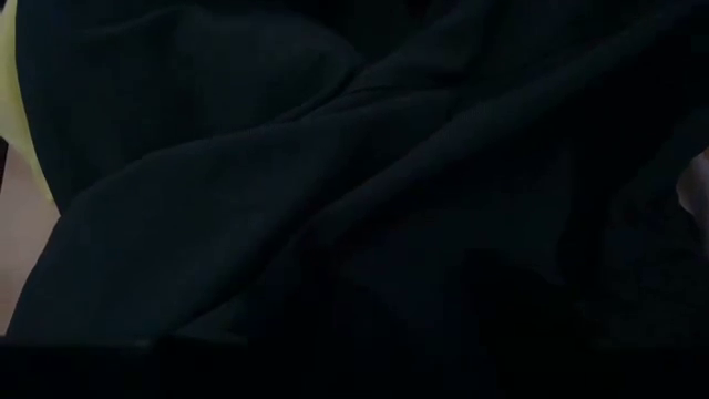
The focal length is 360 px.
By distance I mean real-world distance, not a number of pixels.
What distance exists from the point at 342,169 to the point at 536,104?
0.212 ft

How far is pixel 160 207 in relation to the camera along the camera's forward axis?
4.29 inches

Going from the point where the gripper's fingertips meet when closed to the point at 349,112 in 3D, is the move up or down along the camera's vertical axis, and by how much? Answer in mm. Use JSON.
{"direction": "up", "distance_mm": 46}

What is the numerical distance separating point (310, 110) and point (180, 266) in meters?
0.063

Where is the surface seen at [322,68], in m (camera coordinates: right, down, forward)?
(-0.012, -0.047, 0.127)

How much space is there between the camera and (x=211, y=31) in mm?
135

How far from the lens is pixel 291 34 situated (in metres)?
0.134

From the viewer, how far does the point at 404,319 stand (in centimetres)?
9.9

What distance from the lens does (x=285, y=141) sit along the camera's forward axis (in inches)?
4.21

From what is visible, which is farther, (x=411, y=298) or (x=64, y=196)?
(x=64, y=196)

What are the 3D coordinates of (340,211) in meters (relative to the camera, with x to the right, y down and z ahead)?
(-0.005, 0.003, 0.102)

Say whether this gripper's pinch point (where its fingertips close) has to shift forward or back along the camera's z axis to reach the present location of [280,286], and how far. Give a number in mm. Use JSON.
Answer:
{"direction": "back", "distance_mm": 28}

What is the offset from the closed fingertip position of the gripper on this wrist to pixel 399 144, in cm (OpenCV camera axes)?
(0.3, -3.7, 0.6)

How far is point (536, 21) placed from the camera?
130mm

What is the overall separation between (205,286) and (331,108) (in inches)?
2.61

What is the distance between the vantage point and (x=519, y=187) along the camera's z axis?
0.110m

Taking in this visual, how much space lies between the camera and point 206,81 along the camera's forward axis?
131 mm

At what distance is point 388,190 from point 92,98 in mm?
111

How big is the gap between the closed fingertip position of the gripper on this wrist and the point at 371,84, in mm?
61

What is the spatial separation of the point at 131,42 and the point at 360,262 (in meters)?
0.113

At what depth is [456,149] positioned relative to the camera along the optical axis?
0.350ft

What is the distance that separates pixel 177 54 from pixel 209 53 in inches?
0.47

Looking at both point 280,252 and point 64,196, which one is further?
point 64,196

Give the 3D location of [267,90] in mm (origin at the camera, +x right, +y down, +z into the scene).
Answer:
(-32, -39, 127)
